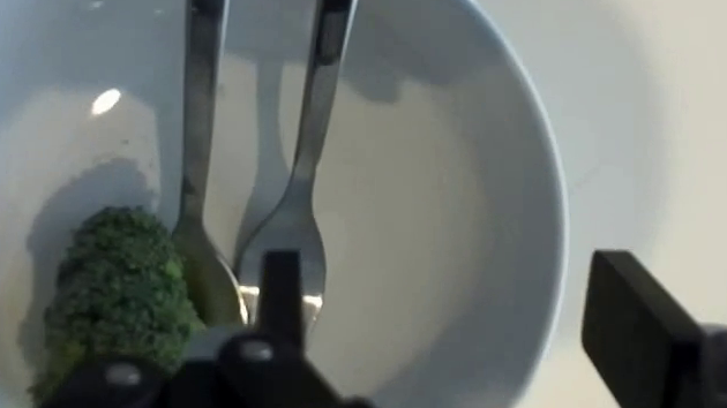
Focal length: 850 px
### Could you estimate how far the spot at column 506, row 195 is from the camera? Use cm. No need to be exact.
28

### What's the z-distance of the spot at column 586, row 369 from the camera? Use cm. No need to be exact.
30

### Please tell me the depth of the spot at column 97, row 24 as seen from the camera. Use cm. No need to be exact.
25

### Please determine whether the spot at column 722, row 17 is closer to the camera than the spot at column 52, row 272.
no

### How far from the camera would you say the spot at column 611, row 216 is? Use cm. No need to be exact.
30

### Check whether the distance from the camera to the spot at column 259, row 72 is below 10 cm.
no

